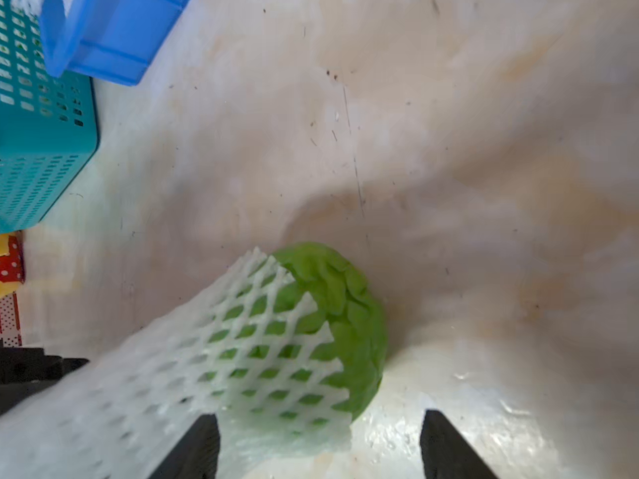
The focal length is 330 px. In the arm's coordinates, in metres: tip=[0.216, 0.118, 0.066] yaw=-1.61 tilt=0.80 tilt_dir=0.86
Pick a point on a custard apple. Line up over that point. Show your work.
Custard apple: pixel (342, 317)
Spot straight below the gripper: (385, 389)
Gap right in the image ~ -0.010 m
Gap up in the image ~ 0.028 m
Image right, in the arm's axes = (cos(yaw), sin(yaw)) = (cos(-1.61), sin(-1.61)) = (-0.039, -0.999)
Image up, in the arm's axes = (-sin(yaw), cos(yaw)) = (0.999, -0.039)
Move = gap right * image right + gap up * image up = -0.010 * (-0.039, -0.999) + 0.028 * (0.999, -0.039) = (0.028, 0.009) m
Target = tip + move = (0.216, 0.118) + (0.028, 0.009) = (0.244, 0.127) m
Length of the move = sqrt(0.028**2 + 0.009**2) = 0.029 m
Lined up before moving (within 0.02 m)? 0.029 >= 0.02, so no
